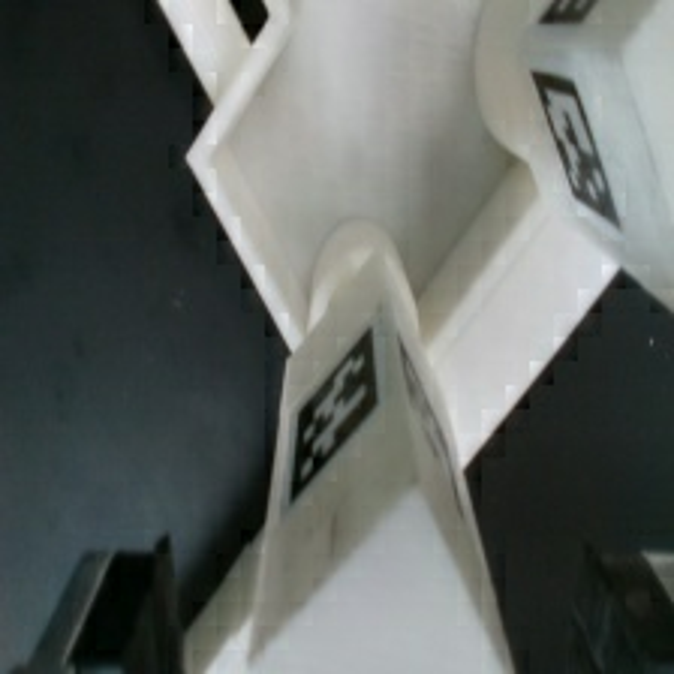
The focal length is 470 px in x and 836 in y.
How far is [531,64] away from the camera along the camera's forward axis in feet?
0.33

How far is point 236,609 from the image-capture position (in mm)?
159

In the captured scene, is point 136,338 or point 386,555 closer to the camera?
point 386,555

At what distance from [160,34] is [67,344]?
68 millimetres

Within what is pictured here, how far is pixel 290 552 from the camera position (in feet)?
0.25

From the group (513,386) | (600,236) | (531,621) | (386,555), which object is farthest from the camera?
(531,621)

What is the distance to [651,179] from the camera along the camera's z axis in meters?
0.07

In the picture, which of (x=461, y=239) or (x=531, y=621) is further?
(x=531, y=621)

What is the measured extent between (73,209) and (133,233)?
0.02 meters

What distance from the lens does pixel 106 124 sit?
15.0cm

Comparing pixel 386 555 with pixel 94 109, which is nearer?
pixel 386 555

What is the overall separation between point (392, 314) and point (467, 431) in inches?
2.10

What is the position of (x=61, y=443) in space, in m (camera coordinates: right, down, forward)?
(-0.100, 0.022, 0.170)

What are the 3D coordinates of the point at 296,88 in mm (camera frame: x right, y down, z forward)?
(-14, -42, 147)

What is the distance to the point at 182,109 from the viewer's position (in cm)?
15.0

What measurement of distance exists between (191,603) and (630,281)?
0.17 meters

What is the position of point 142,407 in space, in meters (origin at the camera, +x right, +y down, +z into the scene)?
(-0.070, 0.015, 0.168)

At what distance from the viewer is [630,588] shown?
72mm

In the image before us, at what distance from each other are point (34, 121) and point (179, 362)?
61mm

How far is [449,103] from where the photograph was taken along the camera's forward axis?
0.15 m

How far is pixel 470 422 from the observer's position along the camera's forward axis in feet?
0.46

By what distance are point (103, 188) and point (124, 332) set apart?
0.091 feet

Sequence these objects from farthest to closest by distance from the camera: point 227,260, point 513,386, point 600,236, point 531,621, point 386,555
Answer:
point 531,621 → point 227,260 → point 513,386 → point 600,236 → point 386,555
